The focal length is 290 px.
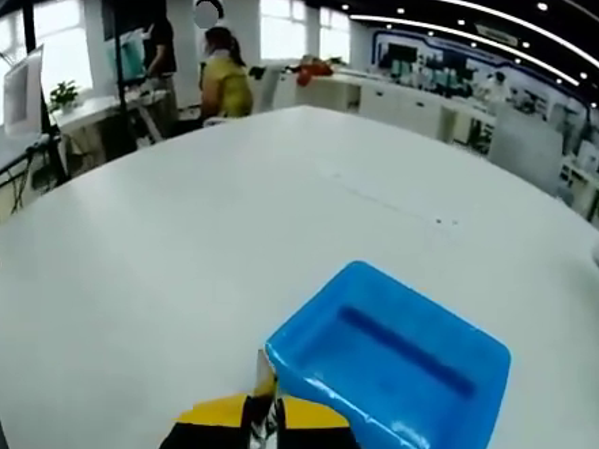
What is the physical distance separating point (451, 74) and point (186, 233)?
5.459 m

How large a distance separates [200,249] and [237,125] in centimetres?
58.3

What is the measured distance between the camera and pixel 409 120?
2350mm

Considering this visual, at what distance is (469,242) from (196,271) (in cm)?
38.9

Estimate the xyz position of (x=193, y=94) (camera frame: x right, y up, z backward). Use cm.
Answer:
(-160.6, 211.6, -403.2)

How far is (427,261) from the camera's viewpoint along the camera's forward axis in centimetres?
34.3

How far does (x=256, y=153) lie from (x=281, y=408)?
584mm

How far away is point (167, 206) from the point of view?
1.359ft

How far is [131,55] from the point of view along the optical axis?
4.034 feet

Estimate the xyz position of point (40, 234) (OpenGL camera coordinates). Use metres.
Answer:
(-0.434, -0.003, -0.339)

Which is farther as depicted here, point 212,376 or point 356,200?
point 356,200

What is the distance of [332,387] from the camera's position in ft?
0.660

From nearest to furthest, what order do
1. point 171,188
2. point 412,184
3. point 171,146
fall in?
point 171,188 < point 412,184 < point 171,146

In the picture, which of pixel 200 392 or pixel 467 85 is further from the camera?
pixel 467 85

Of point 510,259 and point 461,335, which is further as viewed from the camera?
point 510,259

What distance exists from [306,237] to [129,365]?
9.95 inches

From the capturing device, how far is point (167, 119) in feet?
6.703

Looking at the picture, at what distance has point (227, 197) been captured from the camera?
441 millimetres

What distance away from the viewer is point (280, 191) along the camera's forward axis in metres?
0.468

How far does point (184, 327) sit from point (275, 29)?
576.4 centimetres

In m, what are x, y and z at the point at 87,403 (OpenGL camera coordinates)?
(-0.173, -0.146, -0.154)

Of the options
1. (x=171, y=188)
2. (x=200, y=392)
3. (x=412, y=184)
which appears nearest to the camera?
(x=200, y=392)

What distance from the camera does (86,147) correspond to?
2.080 metres
